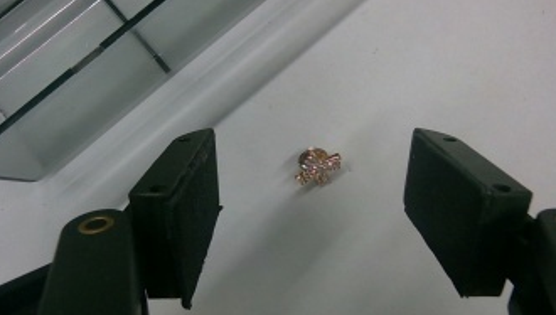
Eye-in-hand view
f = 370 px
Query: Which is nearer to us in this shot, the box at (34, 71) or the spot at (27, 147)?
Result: spot at (27, 147)
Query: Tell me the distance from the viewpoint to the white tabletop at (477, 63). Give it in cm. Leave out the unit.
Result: 14
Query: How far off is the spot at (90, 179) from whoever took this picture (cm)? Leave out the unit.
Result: 14
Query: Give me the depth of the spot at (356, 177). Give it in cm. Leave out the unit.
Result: 14
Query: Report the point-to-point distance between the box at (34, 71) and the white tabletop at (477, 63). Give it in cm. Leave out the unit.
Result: 18
